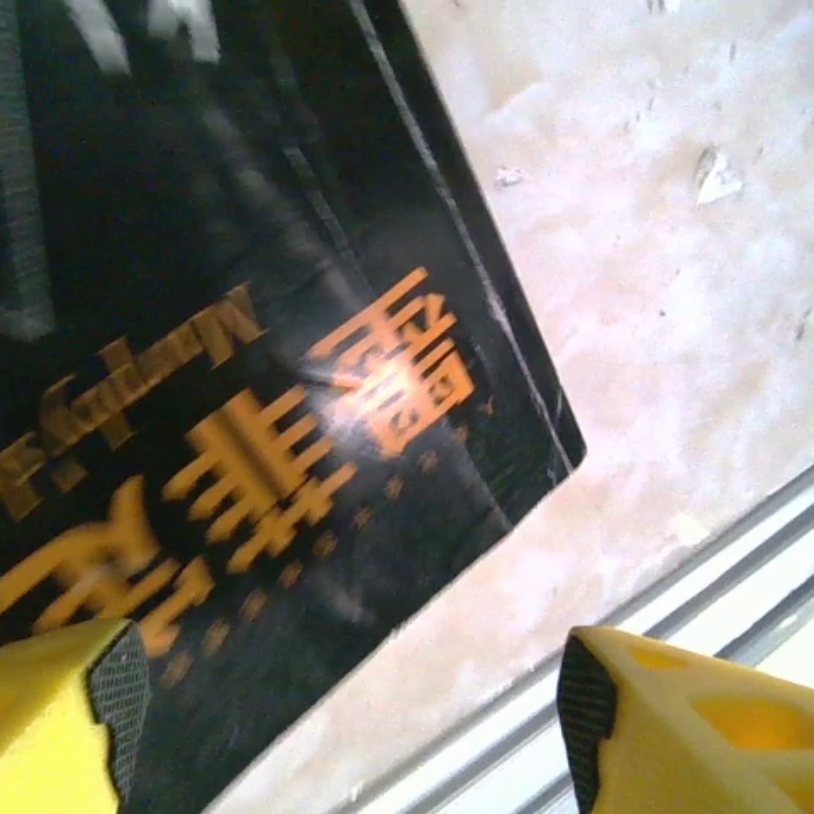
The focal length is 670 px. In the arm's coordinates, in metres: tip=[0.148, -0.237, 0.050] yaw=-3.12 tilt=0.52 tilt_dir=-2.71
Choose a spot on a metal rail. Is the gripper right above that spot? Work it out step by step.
Metal rail: pixel (697, 577)
Going straight down, the gripper lands at: (279, 572)
Offset right in the image ≈ 0.136 m
Offset up in the image ≈ -0.040 m
Image right, in the arm's axes = (cos(yaw), sin(yaw)) = (cos(-3.12), sin(-3.12)) = (-1.000, -0.022)
Image up, in the arm's axes = (-sin(yaw), cos(yaw)) = (0.022, -1.000)
Move = offset right × image right + offset up × image up = 0.136 × (-1.000, -0.022) + (-0.040) × (0.022, -1.000) = (-0.137, 0.037) m
New position = tip + move = (0.148, -0.237) + (-0.137, 0.037) = (0.011, -0.200) m
Distance to move = √((-0.137)² + 0.037²) = 0.142 m
Lined up (within 0.02 m)? 0.142 ≥ 0.02, so no
